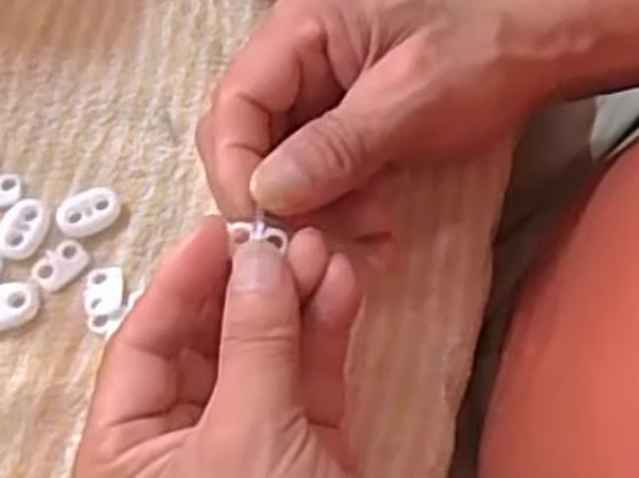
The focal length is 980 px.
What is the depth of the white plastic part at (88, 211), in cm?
35.4
